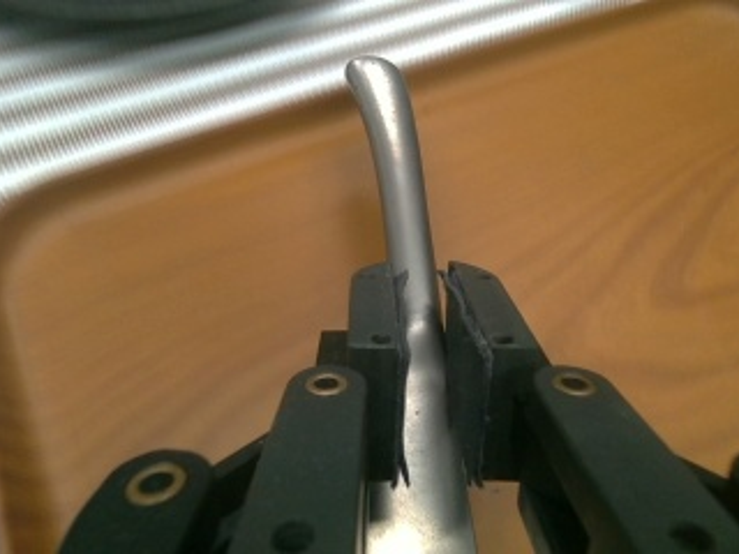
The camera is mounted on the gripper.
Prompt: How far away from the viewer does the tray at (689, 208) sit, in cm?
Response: 17.9 centimetres

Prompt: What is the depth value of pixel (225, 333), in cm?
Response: 14.0 centimetres

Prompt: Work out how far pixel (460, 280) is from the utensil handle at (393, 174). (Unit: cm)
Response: 3.9 centimetres

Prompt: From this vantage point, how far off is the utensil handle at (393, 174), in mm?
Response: 124 millimetres

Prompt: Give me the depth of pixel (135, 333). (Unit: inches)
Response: 5.4 inches

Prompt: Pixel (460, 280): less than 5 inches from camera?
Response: yes

